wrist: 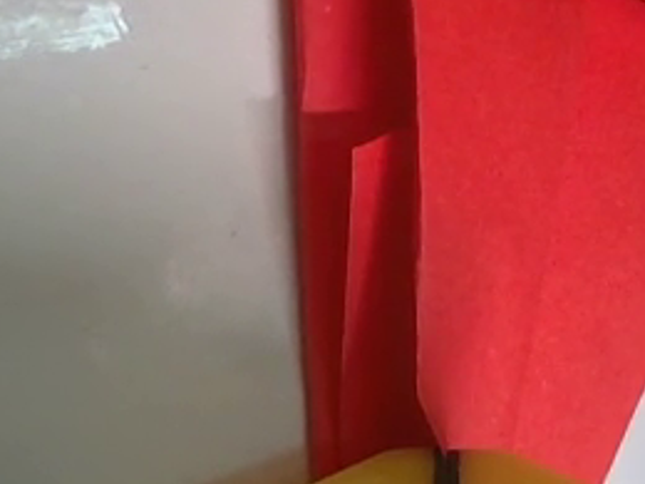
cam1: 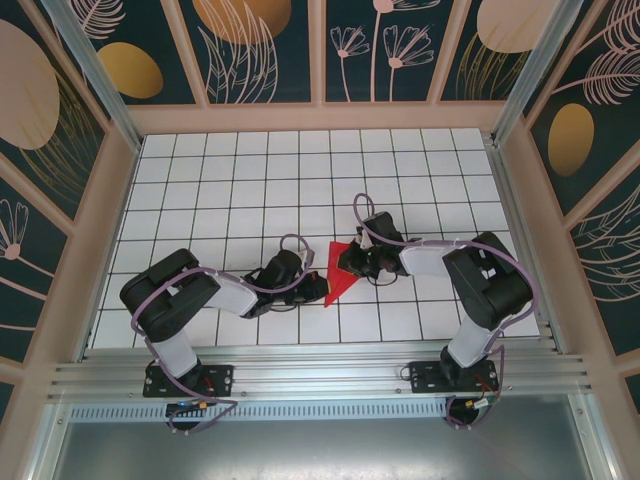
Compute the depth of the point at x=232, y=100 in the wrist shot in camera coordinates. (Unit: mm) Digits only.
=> 84
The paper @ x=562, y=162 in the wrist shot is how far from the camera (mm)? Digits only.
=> 110
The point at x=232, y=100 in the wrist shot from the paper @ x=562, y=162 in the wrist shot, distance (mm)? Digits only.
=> 44
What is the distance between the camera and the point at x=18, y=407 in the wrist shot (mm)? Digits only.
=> 75
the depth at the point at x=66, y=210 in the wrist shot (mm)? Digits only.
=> 75
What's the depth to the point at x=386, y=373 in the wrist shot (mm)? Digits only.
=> 97
